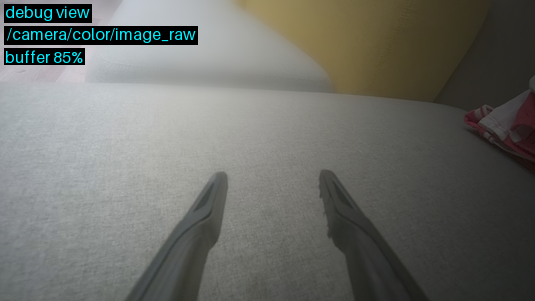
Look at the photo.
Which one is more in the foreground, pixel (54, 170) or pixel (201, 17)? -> pixel (54, 170)
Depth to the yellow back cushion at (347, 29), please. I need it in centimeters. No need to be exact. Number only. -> 62
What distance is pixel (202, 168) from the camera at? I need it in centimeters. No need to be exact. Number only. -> 17
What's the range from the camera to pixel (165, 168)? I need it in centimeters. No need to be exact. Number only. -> 17
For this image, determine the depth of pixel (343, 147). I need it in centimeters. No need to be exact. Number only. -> 23
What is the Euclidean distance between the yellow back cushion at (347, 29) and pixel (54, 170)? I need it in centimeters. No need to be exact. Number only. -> 68
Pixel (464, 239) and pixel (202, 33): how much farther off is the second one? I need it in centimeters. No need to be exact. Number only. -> 38
